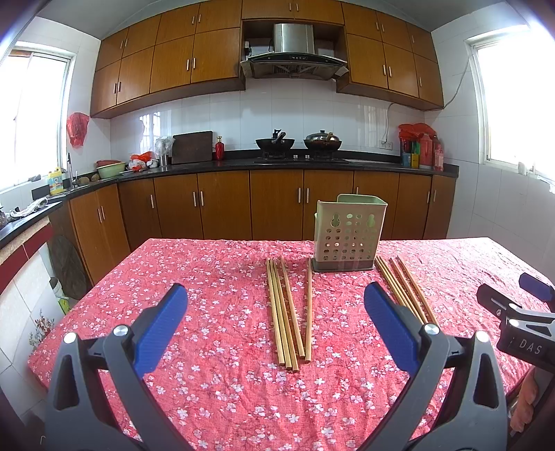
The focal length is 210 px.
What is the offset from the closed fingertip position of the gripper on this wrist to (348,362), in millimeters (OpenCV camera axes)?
(87, 129, 78)

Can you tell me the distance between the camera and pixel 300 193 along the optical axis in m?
1.492

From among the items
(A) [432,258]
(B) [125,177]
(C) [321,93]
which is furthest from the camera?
(C) [321,93]

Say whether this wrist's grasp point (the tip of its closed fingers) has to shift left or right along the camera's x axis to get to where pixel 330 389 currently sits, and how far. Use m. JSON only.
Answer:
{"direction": "right", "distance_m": 0.058}

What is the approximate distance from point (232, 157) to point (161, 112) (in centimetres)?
94.7

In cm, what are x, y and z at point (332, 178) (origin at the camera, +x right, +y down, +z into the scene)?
(39.4, -34.3, 146.1)

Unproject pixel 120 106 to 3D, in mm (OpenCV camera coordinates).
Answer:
(-1487, -1147, 1378)

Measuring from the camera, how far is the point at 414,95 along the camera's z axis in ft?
4.585

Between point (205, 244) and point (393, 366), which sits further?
point (205, 244)

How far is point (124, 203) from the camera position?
4.775 ft

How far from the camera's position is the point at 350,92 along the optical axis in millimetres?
1667

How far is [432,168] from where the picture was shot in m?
1.597

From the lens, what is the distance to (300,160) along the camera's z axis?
152.6cm

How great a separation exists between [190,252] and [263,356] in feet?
1.092

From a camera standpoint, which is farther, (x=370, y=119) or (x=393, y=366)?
(x=370, y=119)

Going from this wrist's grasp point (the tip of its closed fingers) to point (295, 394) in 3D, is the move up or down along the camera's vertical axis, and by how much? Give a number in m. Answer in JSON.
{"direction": "down", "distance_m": 0.142}

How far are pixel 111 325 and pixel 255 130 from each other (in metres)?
1.922

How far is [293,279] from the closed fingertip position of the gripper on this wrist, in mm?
269

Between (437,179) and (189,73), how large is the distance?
230.5cm

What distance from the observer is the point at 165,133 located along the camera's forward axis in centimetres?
180.1

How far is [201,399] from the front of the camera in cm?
15.9

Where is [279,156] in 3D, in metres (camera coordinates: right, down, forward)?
(0.023, -0.549, 1.623)

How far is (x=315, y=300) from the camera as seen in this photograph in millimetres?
329

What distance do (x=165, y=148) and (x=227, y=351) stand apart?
203.2cm

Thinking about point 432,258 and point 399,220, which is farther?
point 399,220

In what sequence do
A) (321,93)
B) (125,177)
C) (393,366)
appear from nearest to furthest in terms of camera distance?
(393,366) < (125,177) < (321,93)

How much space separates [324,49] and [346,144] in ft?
3.476
